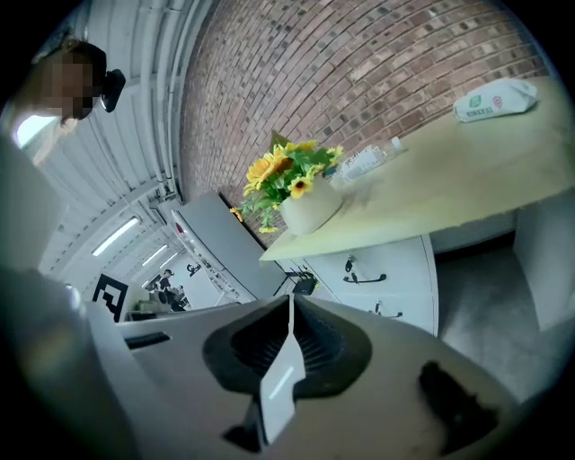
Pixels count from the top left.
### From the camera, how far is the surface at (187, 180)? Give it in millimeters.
roughly 2090 mm

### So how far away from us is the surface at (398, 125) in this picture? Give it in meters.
roughly 0.40 m

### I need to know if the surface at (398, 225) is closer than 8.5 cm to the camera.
nope

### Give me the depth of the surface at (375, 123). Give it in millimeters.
roughly 449 mm

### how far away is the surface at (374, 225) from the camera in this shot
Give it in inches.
roughly 6 in

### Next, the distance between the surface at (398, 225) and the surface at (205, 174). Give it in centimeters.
roughly 206 cm

